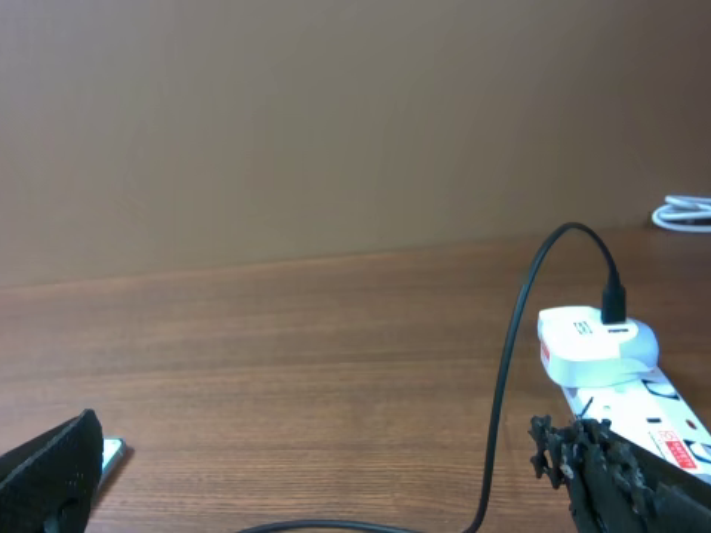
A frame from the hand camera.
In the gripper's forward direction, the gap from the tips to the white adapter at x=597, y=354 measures 186 mm.
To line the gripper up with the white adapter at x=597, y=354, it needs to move 168 mm to the right.
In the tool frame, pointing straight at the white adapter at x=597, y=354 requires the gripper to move down.
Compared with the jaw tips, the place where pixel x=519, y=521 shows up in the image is lower.
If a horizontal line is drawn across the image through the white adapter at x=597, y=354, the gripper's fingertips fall below it.
